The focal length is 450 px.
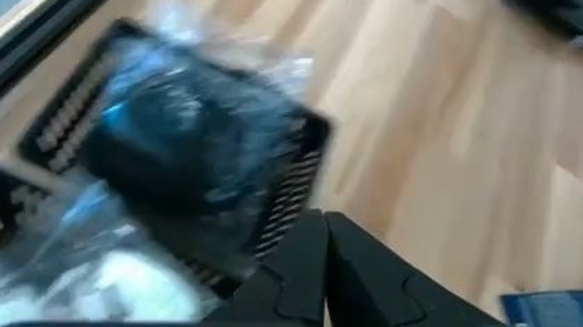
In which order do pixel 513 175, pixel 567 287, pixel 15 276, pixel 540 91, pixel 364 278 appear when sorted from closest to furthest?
pixel 364 278, pixel 15 276, pixel 567 287, pixel 513 175, pixel 540 91

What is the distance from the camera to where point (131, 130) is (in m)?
0.255

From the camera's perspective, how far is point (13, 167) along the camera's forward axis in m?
0.218

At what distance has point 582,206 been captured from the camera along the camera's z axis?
0.420 metres

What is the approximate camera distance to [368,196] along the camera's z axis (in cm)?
34.8

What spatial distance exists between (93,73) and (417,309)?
25.9 cm

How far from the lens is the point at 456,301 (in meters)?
0.064

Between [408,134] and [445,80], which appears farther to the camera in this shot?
[445,80]

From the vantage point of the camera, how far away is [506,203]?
1.285 feet

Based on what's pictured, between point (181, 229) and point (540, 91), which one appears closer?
point (181, 229)

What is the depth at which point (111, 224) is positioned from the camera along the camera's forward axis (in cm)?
22.2

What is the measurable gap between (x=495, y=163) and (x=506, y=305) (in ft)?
0.419

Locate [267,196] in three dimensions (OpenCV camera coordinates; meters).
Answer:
(-0.016, 0.022, 0.295)

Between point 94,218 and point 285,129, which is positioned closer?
point 94,218

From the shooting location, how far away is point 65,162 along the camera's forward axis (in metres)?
0.253

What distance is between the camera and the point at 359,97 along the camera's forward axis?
0.390 m

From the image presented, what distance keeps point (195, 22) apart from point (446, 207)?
0.797 feet

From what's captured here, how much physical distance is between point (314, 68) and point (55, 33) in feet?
0.665

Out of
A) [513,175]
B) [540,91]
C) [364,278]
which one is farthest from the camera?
[540,91]

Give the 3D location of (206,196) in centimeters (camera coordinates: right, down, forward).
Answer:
(-5.3, 2.1, 27.9)

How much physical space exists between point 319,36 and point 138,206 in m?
0.246

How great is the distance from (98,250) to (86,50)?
169 millimetres

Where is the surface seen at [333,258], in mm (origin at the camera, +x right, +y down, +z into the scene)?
(8, 18, 84)
